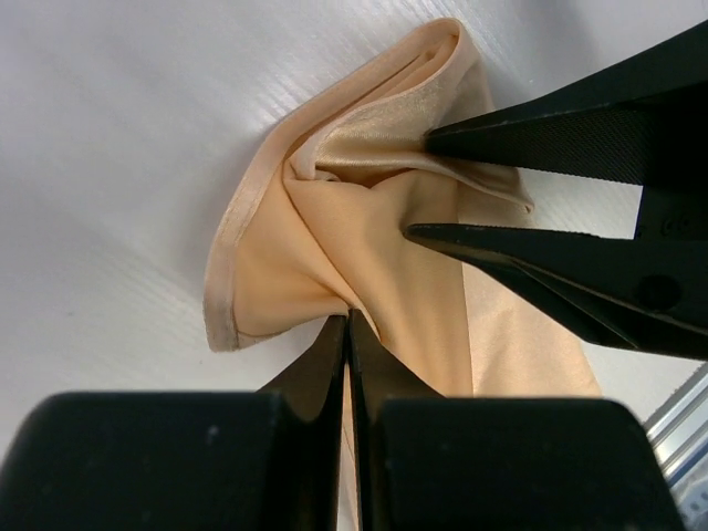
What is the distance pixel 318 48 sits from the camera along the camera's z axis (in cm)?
14.2

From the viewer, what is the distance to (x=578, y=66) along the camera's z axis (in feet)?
0.56

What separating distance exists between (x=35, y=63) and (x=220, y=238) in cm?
7.1

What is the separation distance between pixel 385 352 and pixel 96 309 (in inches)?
4.27

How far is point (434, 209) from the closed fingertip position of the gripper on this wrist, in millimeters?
54

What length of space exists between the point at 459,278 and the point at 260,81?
104mm

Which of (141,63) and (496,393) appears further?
(496,393)

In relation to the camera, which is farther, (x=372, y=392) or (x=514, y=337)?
(x=514, y=337)

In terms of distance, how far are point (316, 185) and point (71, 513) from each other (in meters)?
0.12

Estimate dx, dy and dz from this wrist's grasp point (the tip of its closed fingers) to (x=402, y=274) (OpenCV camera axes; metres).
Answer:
(0.020, -0.016, 0.009)

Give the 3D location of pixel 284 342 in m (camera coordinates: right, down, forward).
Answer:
(-0.029, 0.030, 0.177)

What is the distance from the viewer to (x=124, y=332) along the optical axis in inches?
6.18

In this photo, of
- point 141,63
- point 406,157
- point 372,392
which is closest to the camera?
point 372,392

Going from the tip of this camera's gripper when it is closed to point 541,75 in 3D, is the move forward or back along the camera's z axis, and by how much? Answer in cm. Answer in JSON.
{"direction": "forward", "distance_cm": 1.9}

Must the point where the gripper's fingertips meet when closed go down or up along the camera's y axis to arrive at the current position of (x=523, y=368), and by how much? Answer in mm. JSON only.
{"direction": "down", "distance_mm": 30}

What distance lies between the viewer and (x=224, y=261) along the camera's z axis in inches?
5.66

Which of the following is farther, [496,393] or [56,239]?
[496,393]

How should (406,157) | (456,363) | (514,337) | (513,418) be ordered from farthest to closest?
(514,337)
(456,363)
(406,157)
(513,418)

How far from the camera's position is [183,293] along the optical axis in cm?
15.8

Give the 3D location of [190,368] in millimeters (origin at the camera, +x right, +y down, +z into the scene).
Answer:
(-64, 40, 170)

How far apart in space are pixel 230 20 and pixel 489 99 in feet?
0.31

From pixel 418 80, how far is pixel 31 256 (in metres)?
0.14

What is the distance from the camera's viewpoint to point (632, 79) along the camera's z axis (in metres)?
0.11

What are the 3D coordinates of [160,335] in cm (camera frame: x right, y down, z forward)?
(-7.2, 2.5, 16.1)

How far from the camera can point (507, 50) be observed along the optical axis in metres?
0.16

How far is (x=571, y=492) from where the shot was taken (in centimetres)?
3.0

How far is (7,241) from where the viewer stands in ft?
0.45
